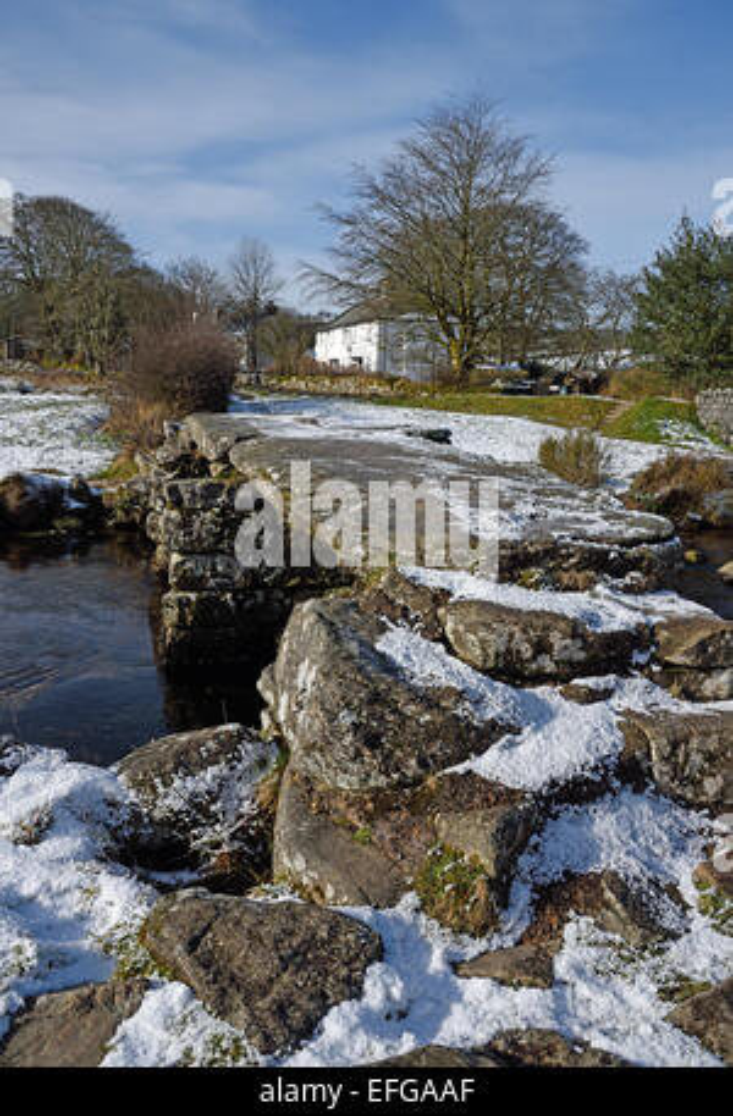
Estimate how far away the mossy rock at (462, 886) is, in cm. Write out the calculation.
Opposite edges: (455, 851), (456, 933)
True size ≈ 28.2 cm
Size in pixels = √((456 - 455)² + (933 - 851)²) = 82 px
Focal length ≈ 710 px
Distance = focal length × true size / size in pixels = 710 × 28.2 / 82 = 244.2 cm
